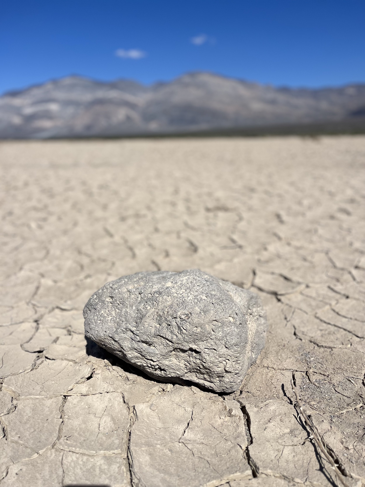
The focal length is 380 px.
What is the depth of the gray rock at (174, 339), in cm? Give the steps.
Edges: (92, 294), (256, 360)
Actual span ≈ 19.1 cm
Span in the image = √((256 - 92)² + (360 - 294)²) = 177 px
Distance = focal length · actual span / span in the image = 380 · 19.1 / 177 = 41.0 cm
